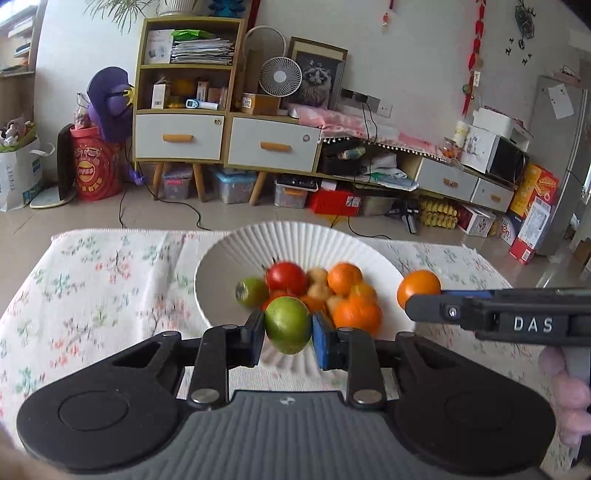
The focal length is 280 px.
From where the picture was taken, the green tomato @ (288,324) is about 13.0 centimeters away.
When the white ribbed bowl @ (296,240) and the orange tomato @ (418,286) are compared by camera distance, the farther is the white ribbed bowl.
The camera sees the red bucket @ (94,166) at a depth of 95.8 centimeters.
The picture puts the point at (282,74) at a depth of 99.5 centimeters.
